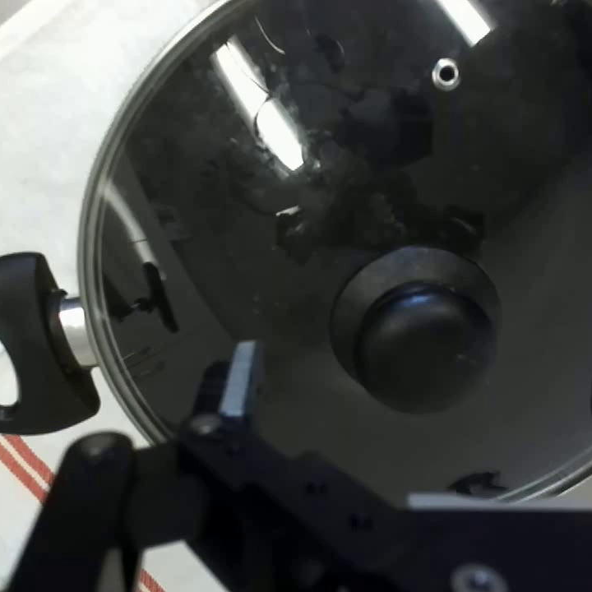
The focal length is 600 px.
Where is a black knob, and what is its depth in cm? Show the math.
Pixel: (427, 331)
Endpoints: (360, 327), (486, 370)
Apparent span = √((486 - 360)² + (370 - 327)²) = 133 px
Actual span ≈ 4.4 cm
Distance = focal length · actual span / apparent span = 600 · 4.4 / 133 = 19.8 cm
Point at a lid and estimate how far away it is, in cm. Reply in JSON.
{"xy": [412, 190], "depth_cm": 20.1}
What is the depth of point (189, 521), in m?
0.11
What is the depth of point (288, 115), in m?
0.20
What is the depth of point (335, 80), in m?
0.19
